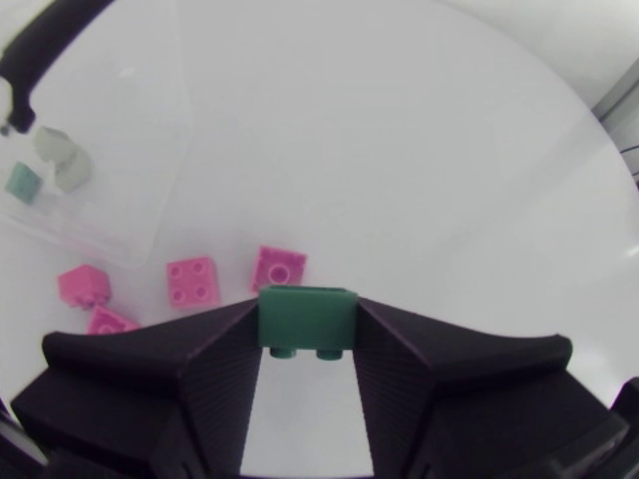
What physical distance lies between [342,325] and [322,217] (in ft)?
0.46

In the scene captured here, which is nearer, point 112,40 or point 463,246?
point 463,246

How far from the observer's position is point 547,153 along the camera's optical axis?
0.928ft

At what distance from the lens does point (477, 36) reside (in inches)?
13.95

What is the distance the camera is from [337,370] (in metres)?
0.19

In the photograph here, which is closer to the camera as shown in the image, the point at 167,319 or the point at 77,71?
the point at 167,319

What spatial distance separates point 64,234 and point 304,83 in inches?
10.58

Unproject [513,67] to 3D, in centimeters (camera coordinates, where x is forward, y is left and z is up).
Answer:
(33.9, -30.1, 25.9)

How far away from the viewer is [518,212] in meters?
0.25

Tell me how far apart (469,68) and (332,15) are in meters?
0.20

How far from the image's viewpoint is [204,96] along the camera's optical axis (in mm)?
254

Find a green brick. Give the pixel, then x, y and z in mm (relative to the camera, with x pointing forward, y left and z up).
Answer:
(306, 323), at (90, 4, -26)

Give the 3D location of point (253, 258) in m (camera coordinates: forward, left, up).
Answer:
(0.209, 0.046, -0.014)

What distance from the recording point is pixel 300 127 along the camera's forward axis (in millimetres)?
251

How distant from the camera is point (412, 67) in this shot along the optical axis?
298 millimetres

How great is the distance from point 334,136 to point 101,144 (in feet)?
0.74

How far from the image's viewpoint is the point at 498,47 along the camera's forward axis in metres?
0.35

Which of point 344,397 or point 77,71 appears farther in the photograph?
point 77,71
